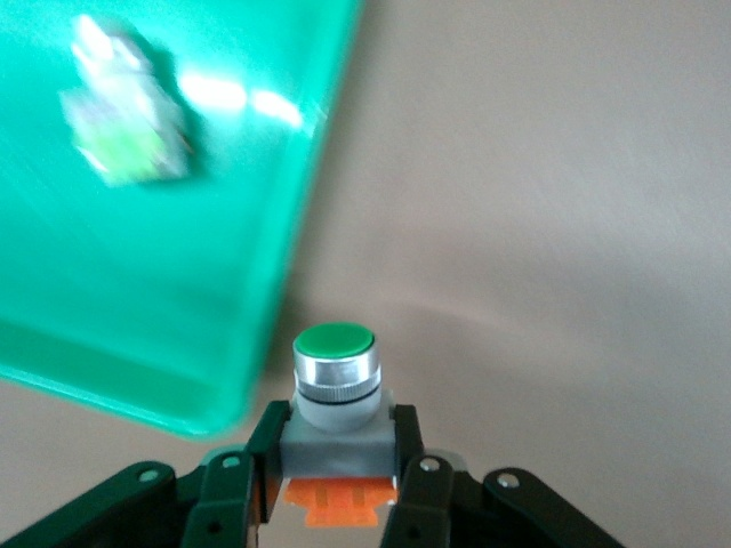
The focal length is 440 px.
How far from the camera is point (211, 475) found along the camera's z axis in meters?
0.111

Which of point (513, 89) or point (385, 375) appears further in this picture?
point (385, 375)

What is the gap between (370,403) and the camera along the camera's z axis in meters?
0.138

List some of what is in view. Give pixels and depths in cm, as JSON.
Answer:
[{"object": "white-bodied green button", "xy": [335, 375], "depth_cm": 12.9}]

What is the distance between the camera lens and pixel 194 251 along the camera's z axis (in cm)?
23.0

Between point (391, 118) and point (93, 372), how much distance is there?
201 millimetres

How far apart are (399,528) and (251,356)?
0.146 metres

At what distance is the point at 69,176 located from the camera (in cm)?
22.5

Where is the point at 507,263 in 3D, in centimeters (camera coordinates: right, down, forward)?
(7.0, -0.8, 22.4)

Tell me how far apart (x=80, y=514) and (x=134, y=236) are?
16.5 centimetres

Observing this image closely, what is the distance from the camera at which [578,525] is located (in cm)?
9.3

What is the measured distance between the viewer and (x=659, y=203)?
21.3cm

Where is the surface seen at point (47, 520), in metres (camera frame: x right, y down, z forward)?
(-0.068, 0.051, 0.093)

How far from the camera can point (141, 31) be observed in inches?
8.14

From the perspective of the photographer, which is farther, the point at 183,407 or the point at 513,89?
the point at 183,407

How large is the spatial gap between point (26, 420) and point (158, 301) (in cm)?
11.7

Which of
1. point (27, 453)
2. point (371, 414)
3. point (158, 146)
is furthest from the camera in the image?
point (27, 453)

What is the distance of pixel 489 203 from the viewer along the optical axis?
21.7 cm
